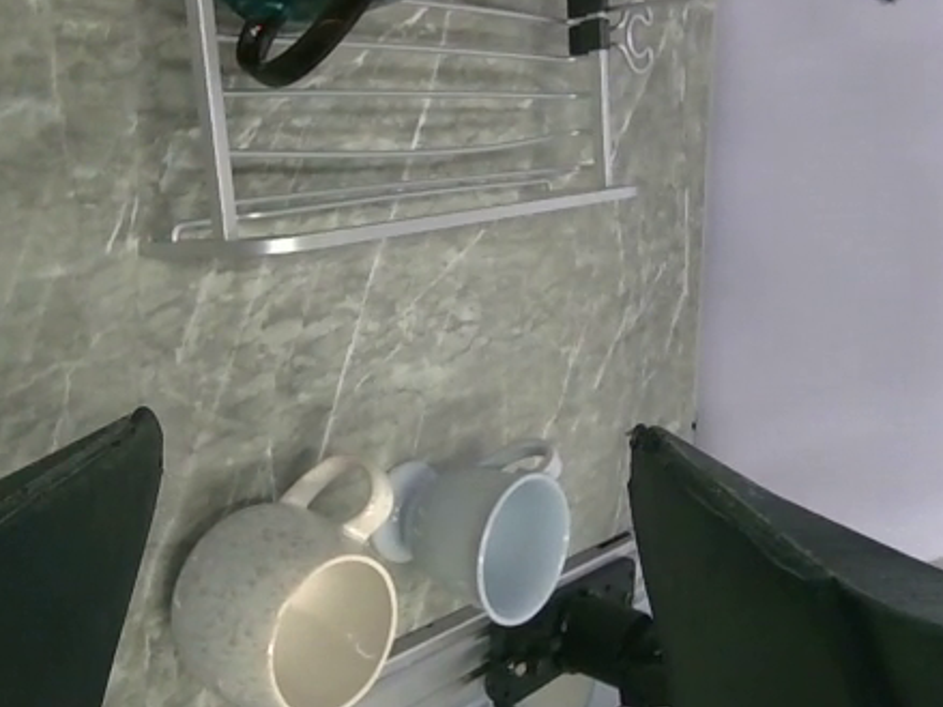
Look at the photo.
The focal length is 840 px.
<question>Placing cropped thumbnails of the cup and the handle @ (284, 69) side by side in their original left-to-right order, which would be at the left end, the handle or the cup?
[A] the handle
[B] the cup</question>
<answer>A</answer>
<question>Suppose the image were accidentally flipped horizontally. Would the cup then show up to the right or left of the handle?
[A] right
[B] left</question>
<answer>B</answer>
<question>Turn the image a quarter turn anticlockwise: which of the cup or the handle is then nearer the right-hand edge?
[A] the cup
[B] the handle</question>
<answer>A</answer>
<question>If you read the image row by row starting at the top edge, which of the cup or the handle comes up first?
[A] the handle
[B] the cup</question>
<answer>A</answer>
